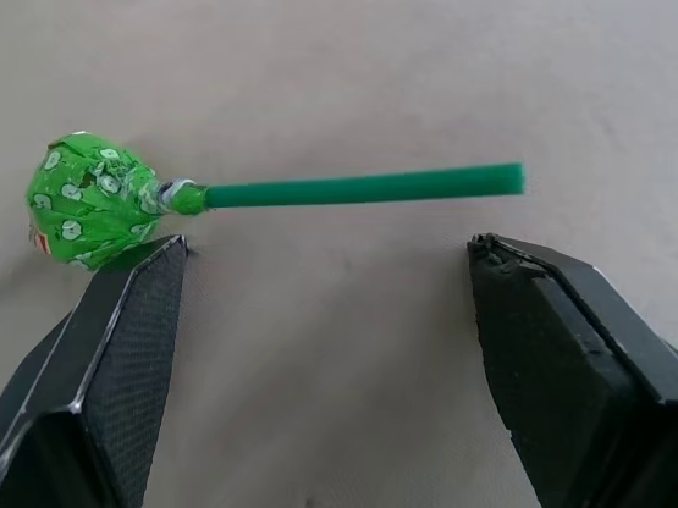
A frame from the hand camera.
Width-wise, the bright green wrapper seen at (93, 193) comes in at 0.027 m.
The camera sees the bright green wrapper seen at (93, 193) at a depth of 0.097 m.
